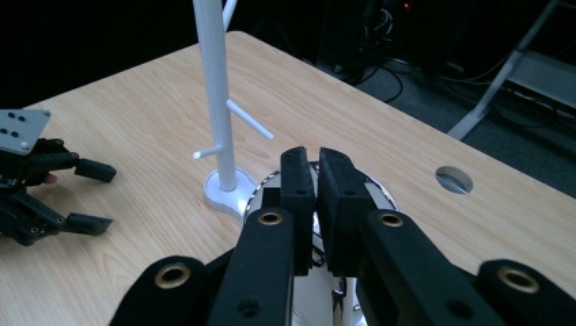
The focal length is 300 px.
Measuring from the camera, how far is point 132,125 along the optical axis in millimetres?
441

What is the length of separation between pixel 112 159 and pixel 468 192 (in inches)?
19.04

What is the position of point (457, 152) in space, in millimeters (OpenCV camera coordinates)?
(253, -15, 438)

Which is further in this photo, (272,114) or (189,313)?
(272,114)

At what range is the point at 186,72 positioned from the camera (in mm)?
543

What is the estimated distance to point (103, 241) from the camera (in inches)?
12.42

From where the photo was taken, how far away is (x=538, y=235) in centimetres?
35.0

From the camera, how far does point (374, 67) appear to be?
182.2cm

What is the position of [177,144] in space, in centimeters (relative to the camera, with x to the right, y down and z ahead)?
(-15.6, -2.6, 41.8)

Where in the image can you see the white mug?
(319, 299)

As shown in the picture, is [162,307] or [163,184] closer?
[162,307]

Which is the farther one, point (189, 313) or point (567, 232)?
point (567, 232)

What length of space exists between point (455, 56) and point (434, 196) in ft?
5.90

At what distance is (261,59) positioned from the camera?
0.59 meters

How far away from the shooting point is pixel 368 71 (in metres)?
1.80

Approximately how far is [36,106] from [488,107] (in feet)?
5.89

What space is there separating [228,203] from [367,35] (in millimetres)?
1593

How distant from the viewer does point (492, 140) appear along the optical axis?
4.849 ft
